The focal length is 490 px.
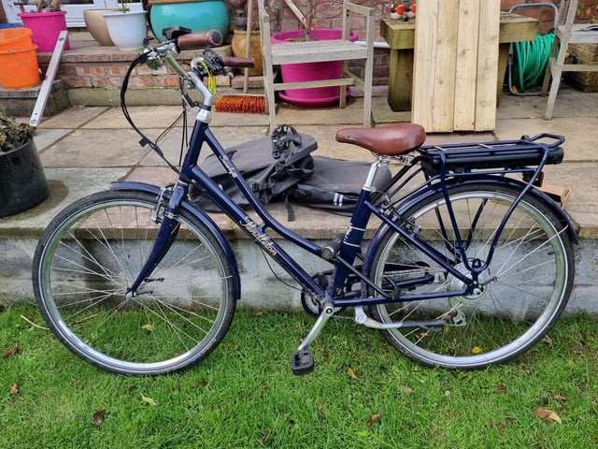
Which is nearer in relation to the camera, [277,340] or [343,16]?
[277,340]

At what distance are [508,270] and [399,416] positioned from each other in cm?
82

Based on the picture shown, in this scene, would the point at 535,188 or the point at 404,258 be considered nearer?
the point at 535,188

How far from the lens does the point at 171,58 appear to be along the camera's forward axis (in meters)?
1.56

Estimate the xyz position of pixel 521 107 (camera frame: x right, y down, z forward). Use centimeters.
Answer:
(161, -85, 356)

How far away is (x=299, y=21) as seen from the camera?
4.11 metres

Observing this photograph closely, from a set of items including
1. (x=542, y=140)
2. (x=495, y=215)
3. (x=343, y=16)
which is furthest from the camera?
(x=343, y=16)

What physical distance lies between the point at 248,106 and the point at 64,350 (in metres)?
2.27

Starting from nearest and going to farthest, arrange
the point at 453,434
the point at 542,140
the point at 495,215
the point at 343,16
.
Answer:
the point at 453,434, the point at 495,215, the point at 542,140, the point at 343,16

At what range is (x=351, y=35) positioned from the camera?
381 cm

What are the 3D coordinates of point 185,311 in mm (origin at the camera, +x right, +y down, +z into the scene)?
(-520, 396, 2250)

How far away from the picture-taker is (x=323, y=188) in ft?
7.11

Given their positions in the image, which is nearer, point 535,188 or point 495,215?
point 535,188

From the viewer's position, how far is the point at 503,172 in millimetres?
1702

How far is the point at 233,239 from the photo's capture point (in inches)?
84.8

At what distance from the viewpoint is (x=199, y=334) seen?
222cm

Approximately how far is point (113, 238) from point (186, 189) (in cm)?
61

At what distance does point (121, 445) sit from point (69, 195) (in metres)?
1.31

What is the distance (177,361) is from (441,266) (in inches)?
43.4

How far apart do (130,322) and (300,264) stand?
0.84 m

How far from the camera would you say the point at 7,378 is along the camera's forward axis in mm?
2000

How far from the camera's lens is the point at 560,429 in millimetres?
1717

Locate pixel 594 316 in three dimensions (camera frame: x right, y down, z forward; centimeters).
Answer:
(132, 41, 220)
